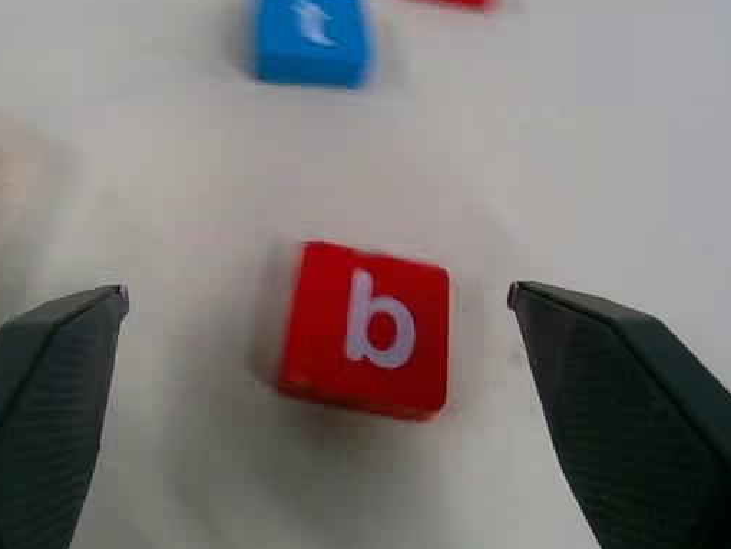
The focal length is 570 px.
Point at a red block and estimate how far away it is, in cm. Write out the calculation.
Location: (366, 346)
Edges: (291, 316), (447, 347)
Apparent span = sqrt((447 - 291)^2 + (347 - 316)^2) = 159 px
Actual span: about 3.2 cm
Depth = focal length * actual span / apparent span = 570 * 3.2 / 159 = 11.5 cm
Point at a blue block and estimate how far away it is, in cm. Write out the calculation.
Location: (311, 30)
Edges: (255, 32), (368, 38)
Apparent span = sqrt((368 - 255)^2 + (38 - 32)^2) = 113 px
Actual span: about 3.2 cm
Depth = focal length * actual span / apparent span = 570 * 3.2 / 113 = 16.1 cm
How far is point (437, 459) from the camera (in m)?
0.109
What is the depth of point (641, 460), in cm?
6.8
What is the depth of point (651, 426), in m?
0.066
